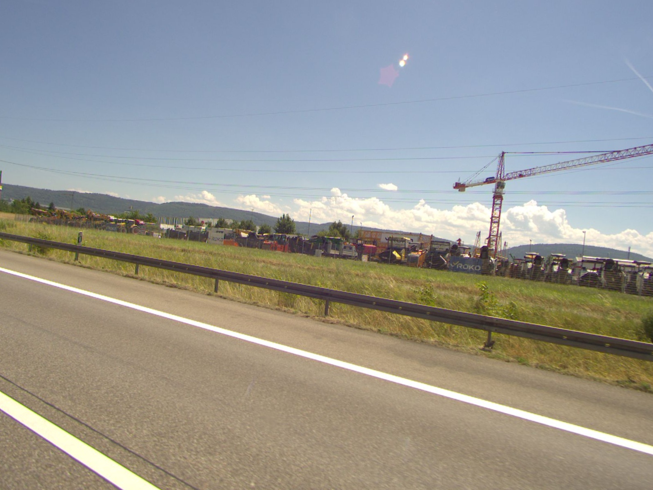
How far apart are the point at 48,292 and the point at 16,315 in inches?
106

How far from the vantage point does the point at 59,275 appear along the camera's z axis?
11796 mm

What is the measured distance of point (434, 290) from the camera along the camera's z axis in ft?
45.6

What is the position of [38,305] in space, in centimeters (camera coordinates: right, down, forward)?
(-533, 107, 713)

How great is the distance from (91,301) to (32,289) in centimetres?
174

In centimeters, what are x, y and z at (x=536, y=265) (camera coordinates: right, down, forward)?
(2291, 219, 4558)

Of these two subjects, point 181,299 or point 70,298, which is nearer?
point 70,298

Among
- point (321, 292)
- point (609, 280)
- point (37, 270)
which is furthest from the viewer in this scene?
point (609, 280)

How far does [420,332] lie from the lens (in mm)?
11334

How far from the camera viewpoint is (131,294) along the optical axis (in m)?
9.92

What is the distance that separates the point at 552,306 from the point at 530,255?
143 ft

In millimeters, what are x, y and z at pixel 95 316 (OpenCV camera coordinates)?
(-4058, 1201, 6809)

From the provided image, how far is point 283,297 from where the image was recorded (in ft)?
44.1

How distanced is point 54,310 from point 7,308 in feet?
2.26

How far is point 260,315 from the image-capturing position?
31.5 ft

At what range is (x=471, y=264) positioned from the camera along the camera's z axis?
45.6m

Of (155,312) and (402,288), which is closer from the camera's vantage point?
(155,312)

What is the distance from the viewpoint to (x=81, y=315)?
22.2ft

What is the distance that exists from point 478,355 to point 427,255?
4061 centimetres

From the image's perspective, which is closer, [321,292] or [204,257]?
[321,292]

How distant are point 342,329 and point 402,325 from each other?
3321 mm

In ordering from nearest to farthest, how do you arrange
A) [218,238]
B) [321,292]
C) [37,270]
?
[321,292]
[37,270]
[218,238]

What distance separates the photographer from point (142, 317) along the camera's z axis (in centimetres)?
733
